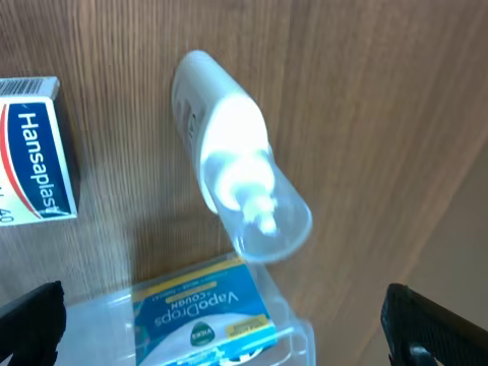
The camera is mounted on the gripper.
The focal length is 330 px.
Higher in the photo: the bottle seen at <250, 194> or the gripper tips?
the bottle seen at <250, 194>
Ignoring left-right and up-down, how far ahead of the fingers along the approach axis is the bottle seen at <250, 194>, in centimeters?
3.7 cm
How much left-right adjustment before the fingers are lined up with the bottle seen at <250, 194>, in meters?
right: 0.010 m
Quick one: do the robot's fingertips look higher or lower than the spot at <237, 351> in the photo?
higher
